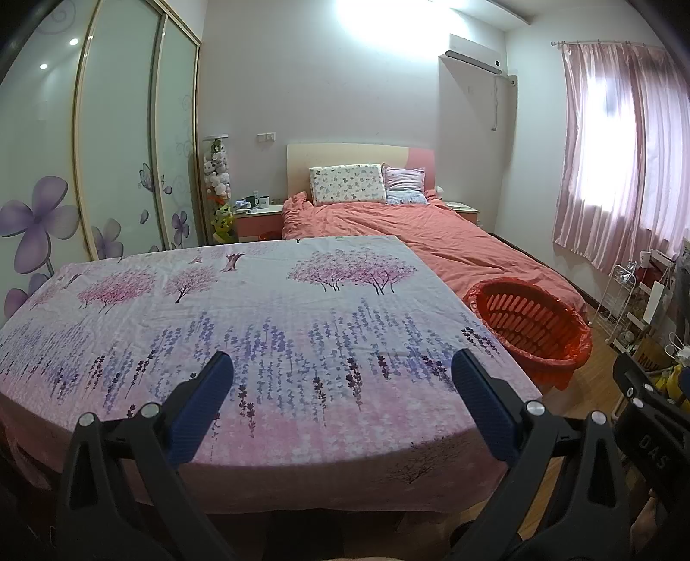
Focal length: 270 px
Q: Who is nearer to the camera, pixel [366, 225] or the tabletop seen at [302, 328]? Tell me briefly.
A: The tabletop seen at [302, 328], by the look of it.
Q: does pixel [265, 136] sit further than 3 meters away from the lens
A: no
Q: How far off is pixel [340, 100] from whoever took this picture? A rough figure will do. Answer in a sentence.
A: I'd estimate 2.1 meters.
Q: Which of pixel [358, 148] and pixel [377, 279] is at the greater distance from the camera? Answer in a sentence.
A: The more distant is pixel [358, 148].
